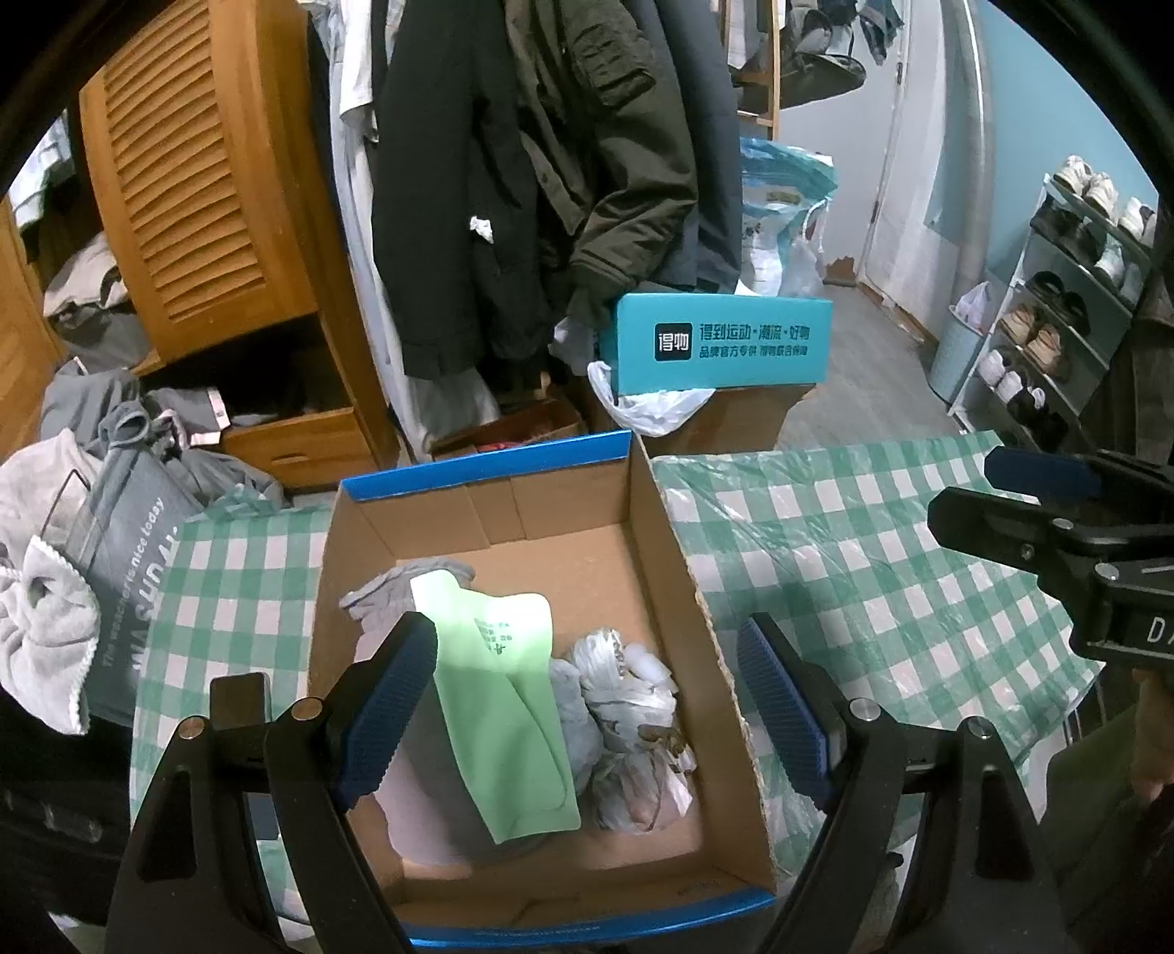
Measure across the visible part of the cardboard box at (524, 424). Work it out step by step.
Real span: about 26.3 cm
Edge pixels: (442, 440), (578, 414)
Apparent span = sqrt((578 - 442)^2 + (440 - 414)^2) = 138 px
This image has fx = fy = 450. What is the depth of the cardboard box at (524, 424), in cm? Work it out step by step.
Distance = focal length * real span / apparent span = 450 * 26.3 / 138 = 85.8 cm
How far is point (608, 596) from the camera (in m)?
0.356
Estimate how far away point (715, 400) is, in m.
0.634
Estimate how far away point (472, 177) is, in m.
0.450
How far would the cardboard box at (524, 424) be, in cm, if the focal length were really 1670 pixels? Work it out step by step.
Distance = focal length * real span / apparent span = 1670 * 26.3 / 138 = 318.3 cm
